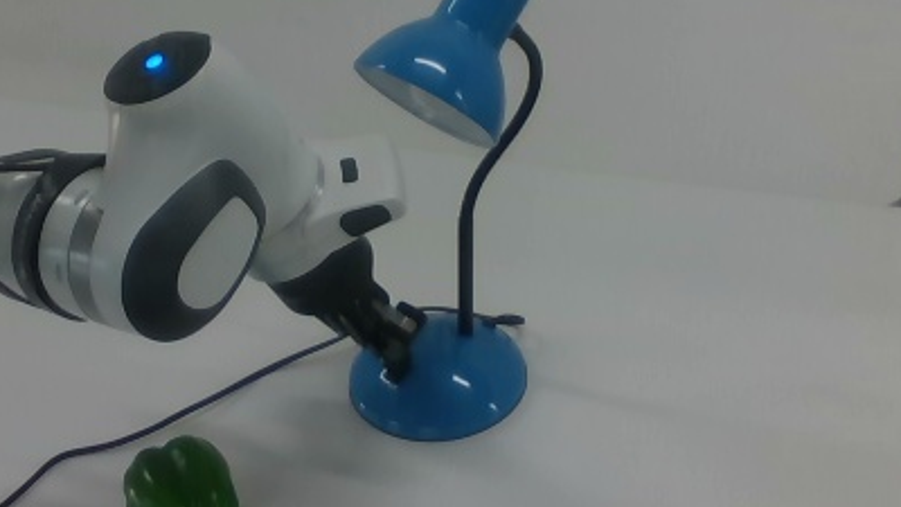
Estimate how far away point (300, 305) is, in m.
0.926
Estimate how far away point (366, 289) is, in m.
0.932
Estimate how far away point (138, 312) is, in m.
0.772
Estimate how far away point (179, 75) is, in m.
0.777
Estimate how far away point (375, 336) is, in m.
0.988
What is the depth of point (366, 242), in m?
0.935
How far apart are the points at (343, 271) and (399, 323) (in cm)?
6.3
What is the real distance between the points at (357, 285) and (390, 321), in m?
0.043
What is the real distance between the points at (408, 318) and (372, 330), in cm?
3.9
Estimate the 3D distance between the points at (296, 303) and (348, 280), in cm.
3.9
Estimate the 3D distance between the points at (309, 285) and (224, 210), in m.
0.142
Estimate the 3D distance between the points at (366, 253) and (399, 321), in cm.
5.5
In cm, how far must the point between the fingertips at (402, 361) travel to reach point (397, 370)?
1.4
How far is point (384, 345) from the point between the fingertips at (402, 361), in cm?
5.0
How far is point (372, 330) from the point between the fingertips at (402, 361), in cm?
8.1
